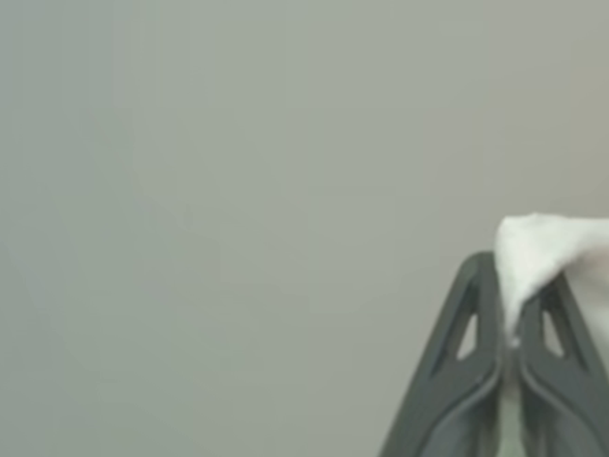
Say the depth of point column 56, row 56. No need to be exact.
roughly 16 in
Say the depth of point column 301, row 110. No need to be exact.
roughly 16 in
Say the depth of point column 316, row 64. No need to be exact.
roughly 16 in
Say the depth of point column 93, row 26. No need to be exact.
roughly 15 in
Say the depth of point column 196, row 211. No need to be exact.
roughly 17 in
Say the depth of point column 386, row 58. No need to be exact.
roughly 16 in
